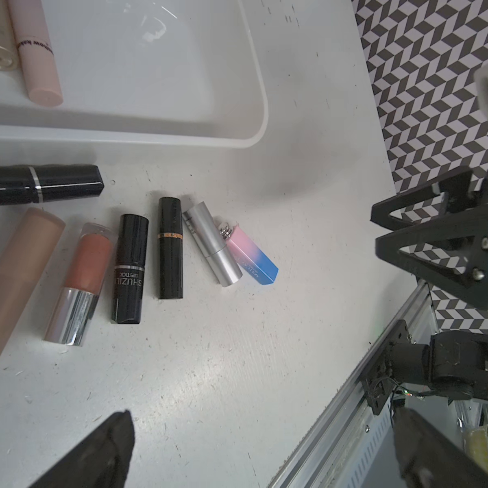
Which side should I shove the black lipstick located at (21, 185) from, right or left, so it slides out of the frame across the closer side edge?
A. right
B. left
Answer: A
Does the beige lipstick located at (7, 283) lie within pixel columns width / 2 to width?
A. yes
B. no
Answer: B
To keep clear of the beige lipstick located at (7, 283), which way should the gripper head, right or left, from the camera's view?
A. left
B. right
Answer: B
